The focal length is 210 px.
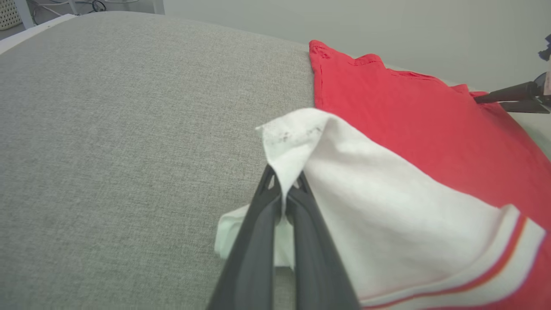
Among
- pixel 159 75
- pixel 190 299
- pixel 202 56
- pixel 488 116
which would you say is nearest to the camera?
pixel 190 299

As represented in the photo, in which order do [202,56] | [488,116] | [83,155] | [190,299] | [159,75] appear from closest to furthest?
[190,299], [83,155], [159,75], [202,56], [488,116]

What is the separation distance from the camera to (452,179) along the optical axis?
0.202 metres

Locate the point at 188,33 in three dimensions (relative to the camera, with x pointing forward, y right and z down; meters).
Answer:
(0.294, -0.121, -0.161)

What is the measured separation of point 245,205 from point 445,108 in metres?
0.309

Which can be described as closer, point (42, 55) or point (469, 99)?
point (42, 55)

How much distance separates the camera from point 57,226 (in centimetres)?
12.3

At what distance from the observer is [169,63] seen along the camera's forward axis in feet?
0.773

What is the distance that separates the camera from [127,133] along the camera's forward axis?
0.170 m

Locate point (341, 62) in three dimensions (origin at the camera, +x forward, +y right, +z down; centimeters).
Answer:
(30.6, 9.7, -12.5)

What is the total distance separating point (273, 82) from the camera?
9.67 inches

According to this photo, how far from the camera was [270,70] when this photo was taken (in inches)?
10.27

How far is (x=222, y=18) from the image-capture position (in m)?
0.550

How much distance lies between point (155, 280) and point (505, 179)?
1.124 feet

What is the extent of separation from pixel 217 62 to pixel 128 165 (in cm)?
15.8

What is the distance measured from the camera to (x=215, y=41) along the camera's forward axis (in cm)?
28.9

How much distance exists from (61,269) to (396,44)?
71.0cm

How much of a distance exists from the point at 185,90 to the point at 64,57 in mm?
149

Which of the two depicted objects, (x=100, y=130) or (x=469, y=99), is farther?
(x=469, y=99)

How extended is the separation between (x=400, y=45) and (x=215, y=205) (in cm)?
63.3

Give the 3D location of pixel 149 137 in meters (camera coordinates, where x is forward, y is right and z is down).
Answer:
(0.171, -0.102, -0.009)

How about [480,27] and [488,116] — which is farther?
[480,27]

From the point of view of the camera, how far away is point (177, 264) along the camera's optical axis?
0.410ft
